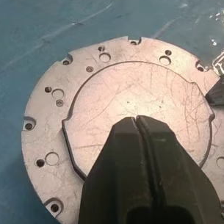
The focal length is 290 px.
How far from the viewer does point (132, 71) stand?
0.13 m

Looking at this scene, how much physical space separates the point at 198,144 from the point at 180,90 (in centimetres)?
2.5

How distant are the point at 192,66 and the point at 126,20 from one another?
0.13 m

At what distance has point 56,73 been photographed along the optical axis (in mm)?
127

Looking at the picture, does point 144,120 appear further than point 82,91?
No

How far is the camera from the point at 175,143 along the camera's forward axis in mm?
76

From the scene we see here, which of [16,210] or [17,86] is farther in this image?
[17,86]

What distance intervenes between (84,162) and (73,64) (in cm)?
4.7

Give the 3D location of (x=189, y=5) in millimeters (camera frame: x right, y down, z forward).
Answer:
(75, -103, 280)

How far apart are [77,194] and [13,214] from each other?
4.6 cm

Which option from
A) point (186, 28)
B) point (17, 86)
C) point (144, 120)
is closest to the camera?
point (144, 120)

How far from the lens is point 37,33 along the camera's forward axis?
22.2cm

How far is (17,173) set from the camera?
0.470 feet

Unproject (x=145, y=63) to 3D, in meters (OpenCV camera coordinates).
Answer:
(0.015, -0.022, 0.133)

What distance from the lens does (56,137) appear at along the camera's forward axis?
111mm

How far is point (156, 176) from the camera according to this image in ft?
0.22

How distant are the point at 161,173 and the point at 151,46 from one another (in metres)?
0.09

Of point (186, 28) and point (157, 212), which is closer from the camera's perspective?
point (157, 212)

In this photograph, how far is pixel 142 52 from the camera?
0.449 feet

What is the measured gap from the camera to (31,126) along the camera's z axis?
11.5 centimetres

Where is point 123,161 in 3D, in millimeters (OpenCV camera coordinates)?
(3, 12, 69)

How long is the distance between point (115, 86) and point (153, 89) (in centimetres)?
1.6

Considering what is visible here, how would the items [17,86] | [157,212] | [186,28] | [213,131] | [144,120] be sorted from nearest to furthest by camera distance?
[157,212] < [144,120] < [213,131] < [17,86] < [186,28]
